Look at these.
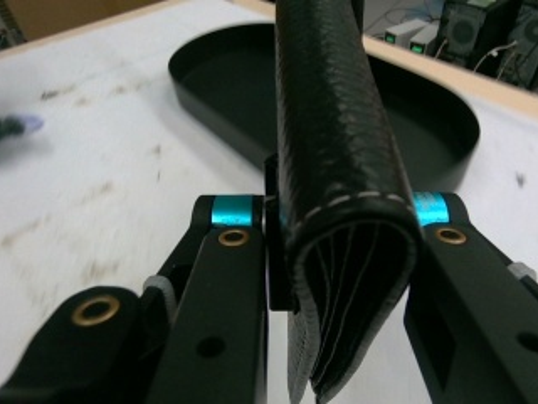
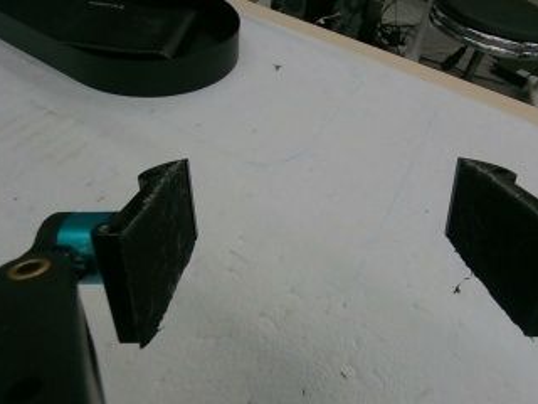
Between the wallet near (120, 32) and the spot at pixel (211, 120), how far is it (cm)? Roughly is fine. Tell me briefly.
Around 13 cm, point to point.
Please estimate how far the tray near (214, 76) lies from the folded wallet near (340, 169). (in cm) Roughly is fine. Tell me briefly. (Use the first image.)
Around 34 cm, point to point.
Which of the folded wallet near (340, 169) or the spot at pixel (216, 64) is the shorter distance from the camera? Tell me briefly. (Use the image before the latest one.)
The folded wallet near (340, 169), I think.
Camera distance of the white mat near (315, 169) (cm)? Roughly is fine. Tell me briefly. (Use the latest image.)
Around 25 cm.
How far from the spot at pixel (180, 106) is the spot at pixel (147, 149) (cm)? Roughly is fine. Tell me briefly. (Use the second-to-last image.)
Looks like 6 cm.
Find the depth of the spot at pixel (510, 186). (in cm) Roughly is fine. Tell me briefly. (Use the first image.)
Somewhere near 24 cm.
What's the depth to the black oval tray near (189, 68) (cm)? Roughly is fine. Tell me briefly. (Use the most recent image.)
28 cm or so.
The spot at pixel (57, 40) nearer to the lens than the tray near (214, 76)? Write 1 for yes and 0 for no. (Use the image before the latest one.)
0
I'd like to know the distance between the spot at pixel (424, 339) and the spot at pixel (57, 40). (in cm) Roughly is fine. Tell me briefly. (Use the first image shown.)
Close to 57 cm.
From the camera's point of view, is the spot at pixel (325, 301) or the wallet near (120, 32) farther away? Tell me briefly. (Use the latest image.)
The wallet near (120, 32) is farther.
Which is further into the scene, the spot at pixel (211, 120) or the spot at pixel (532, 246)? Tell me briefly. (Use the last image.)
The spot at pixel (211, 120) is further.
